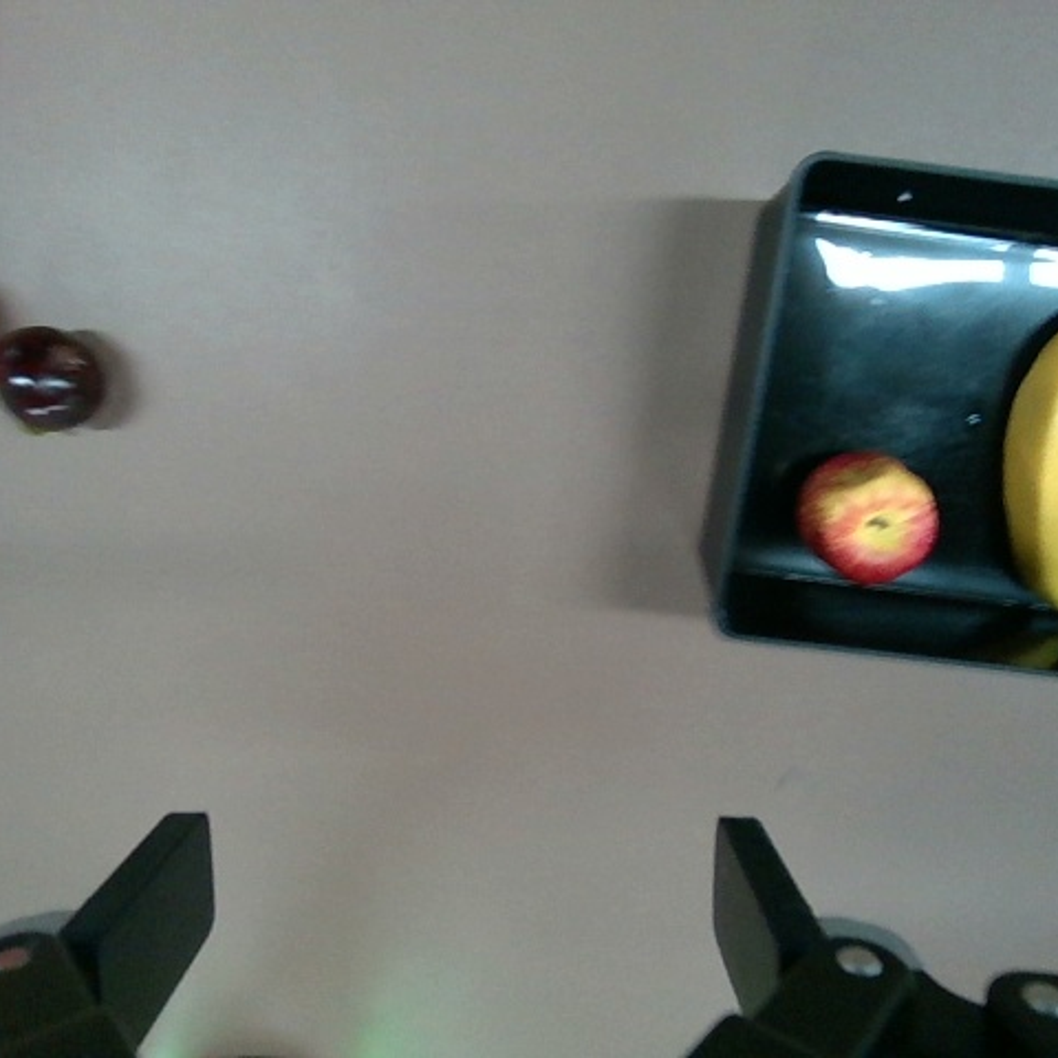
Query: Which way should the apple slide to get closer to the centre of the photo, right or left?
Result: Left
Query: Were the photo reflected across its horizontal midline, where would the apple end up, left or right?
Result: Right
